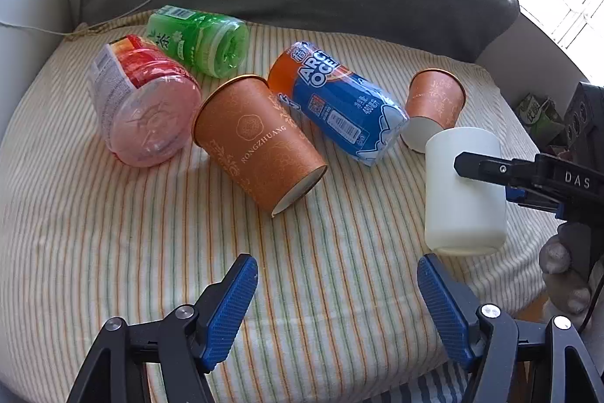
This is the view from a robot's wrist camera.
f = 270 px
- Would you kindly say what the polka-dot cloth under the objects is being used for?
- The cloth under the objects is actually striped rather than polka-dot, and it is covering the surface they rest on.
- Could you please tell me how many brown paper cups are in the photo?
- There are two brown paper cups.
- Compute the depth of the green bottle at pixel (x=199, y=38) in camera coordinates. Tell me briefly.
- The green bottle at pixel (x=199, y=38) sits about 20.3 cm away.
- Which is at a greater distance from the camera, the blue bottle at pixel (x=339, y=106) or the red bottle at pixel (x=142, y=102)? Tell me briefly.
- The blue bottle is the more distant one.
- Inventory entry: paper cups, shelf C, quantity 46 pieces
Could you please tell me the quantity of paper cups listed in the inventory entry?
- 46 pieces
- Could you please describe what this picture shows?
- Several drink containers and cups lie on a striped cloth, with black and blue gripper fingers in the foreground and another gripper holding a white cylindrical object at the right.
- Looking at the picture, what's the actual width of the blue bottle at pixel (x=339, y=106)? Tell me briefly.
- It measures about 5.6 cm.
